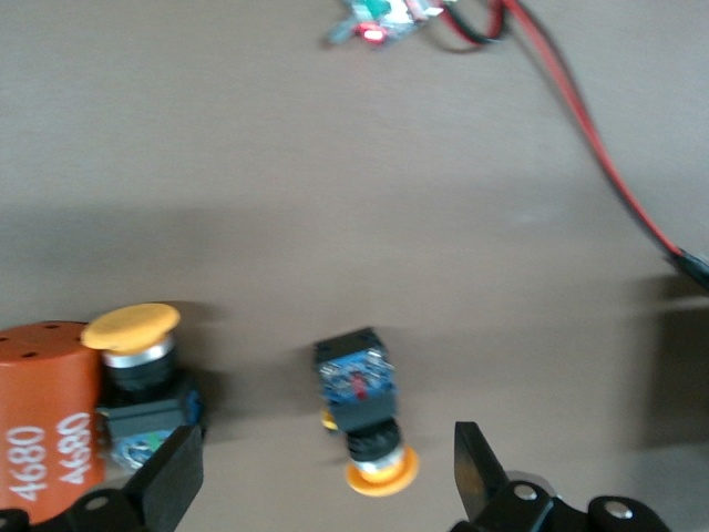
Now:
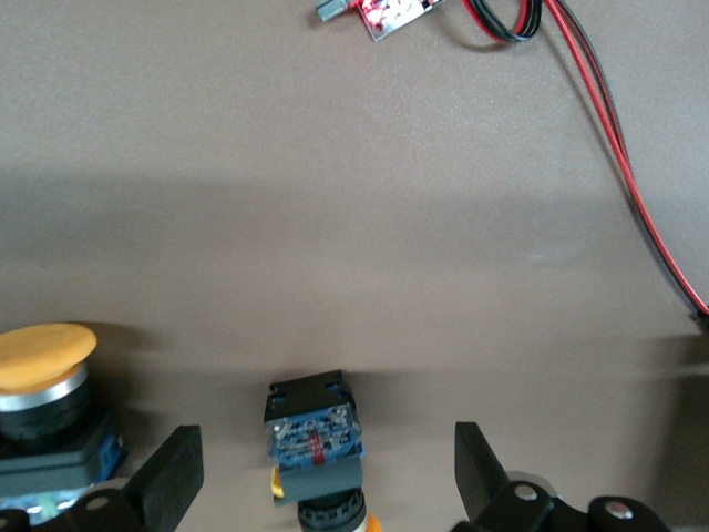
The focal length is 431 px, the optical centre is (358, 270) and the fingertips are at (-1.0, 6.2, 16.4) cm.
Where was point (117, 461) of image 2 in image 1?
[200, 411]
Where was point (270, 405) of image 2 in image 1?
[318, 355]
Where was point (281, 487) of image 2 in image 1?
[333, 420]
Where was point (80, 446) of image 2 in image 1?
[173, 396]
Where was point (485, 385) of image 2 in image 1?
[493, 329]
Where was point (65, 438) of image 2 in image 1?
[161, 390]
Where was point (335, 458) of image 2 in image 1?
[375, 394]
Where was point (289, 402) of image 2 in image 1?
[333, 351]
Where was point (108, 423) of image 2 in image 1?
[190, 381]
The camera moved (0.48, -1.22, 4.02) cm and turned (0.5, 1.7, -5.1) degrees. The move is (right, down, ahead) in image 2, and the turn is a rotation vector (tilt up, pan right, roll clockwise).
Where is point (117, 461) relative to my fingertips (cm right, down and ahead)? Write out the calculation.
Match in image 1: (200, 411)
Lens distortion: small
Corrected for the turn = (200, 411) rotated by (-0.5, -1.7, 5.1) degrees = (173, 401)
Parallax in y = 401 - 461 = -60 px
Pixels from centre = 401 - 270 = 131 px
Depth = (focal length * move down - pixels from centre * move ahead) / parallax = (431 * (-1.22) - 131 * 4.02) / (-60) = (-525.82 - 526.62) / (-60) = -1052.44 / (-60) = 17.5 cm
Right of the camera = (x - centre x) * depth / focal length = (117 - 358) * 17.5 / 431 = -9.8 cm
Down from the camera = (y - centre y) * depth / focal length = (461 - 270) * 17.5 / 431 = 7.8 cm
Offset = (right, down, depth) - fingertips = (-9.8, 7.8, 17.5) - (-1.0, 6.2, 16.4) = (-8.8, 1.6, 1.1) cm
Would closing now pinch that exact spot? no
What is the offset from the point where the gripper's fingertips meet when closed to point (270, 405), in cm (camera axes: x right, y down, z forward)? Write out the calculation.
Match in image 1: (318, 355)
Lens distortion: small
Corrected for the turn = (318, 355) rotated by (-0.5, -1.7, 5.1) degrees = (297, 355)
Parallax in y = 355 - 405 = -50 px
Pixels from centre = 355 - 270 = 85 px
Depth = (focal length * move down - pixels from centre * move ahead) / parallax = (431 * (-1.22) - 85 * 4.02) / (-50) = (-525.82 - 341.7) / (-50) = -867.52 / (-50) = 17.4 cm
Right of the camera = (x - centre x) * depth / focal length = (270 - 358) * 17.4 / 431 = -3.6 cm
Down from the camera = (y - centre y) * depth / focal length = (405 - 270) * 17.4 / 431 = 5.5 cm
Offset = (right, down, depth) - fingertips = (-3.6, 5.5, 17.4) - (-1.0, 6.2, 16.4) = (-2.6, -0.7, 1.0) cm
Would closing now pinch that exact spot? maybe
